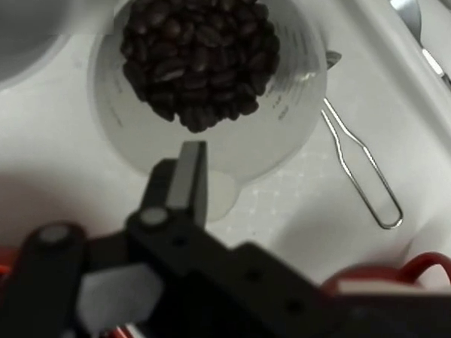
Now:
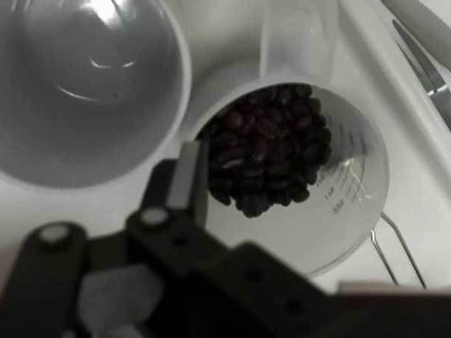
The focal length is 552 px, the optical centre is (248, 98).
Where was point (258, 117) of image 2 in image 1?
[197, 24]
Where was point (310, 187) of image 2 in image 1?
[259, 99]
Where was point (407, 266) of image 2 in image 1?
[379, 187]
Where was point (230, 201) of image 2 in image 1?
[174, 117]
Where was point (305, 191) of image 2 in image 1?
[253, 103]
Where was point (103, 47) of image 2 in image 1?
out of view
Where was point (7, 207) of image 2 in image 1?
out of view
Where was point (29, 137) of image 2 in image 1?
out of view
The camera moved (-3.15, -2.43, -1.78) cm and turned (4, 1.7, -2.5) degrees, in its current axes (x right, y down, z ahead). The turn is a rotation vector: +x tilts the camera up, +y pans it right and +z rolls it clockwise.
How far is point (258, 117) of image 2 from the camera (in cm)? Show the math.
Match in image 1: (197, 24)
Lens distortion: small
With the camera's turn undone = (197, 24) rotated by (-4, -1.7, 2.5) degrees = (183, 60)
Parallax in x = 183 - 258 = -75 px
Pixels from centre = 183 - 248 = -65 px
Depth = (focal length · move right - pixels from centre · move ahead) / parallax = (552 · (-3.15) - (-65) · (-1.78)) / (-75) = (-1738.8 - 115.7) / (-75) = -1854.5 / (-75) = 24.7 cm
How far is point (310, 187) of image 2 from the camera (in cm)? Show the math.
Match in image 1: (259, 99)
Lens distortion: small
With the camera's turn undone = (259, 99) rotated by (-4, -1.7, 2.5) degrees = (242, 138)
Parallax in x = 242 - 310 = -68 px
Pixels from centre = 242 - 248 = -6 px
Depth = (focal length · move right - pixels from centre · move ahead) / parallax = (552 · (-3.15) - (-6) · (-1.78)) / (-68) = (-1738.8 - 10.68) / (-68) = -1749.48 / (-68) = 25.7 cm
